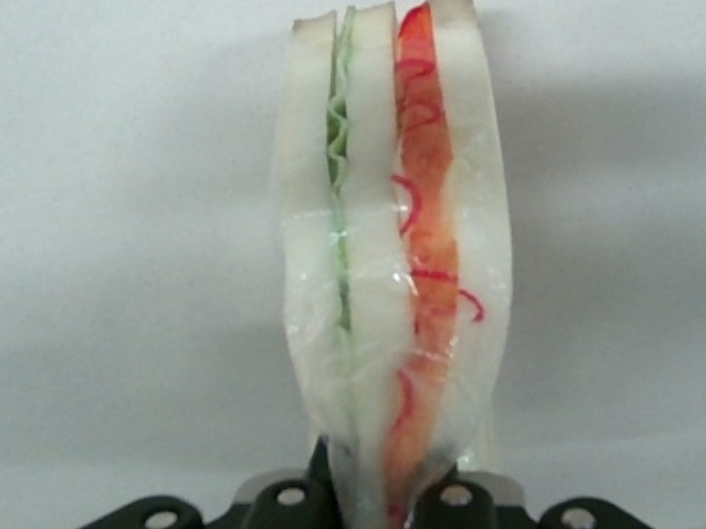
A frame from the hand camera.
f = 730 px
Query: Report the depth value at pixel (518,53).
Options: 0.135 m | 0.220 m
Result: 0.220 m
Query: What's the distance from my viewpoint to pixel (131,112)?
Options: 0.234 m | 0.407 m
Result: 0.234 m
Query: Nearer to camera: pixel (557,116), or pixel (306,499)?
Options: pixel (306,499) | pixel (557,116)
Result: pixel (306,499)
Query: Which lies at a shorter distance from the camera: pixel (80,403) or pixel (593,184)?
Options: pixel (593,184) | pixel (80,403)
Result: pixel (593,184)
